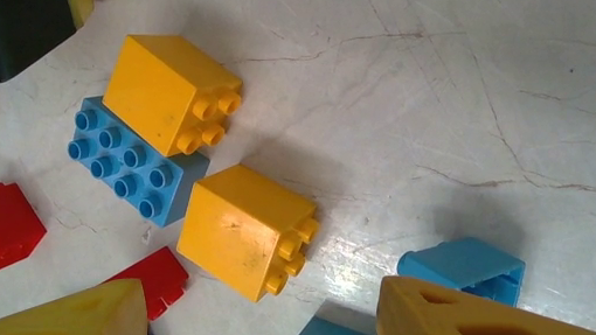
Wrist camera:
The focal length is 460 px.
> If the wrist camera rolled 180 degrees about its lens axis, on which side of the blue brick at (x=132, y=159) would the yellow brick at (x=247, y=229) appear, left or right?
left
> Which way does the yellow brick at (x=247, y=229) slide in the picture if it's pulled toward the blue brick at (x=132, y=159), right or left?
left
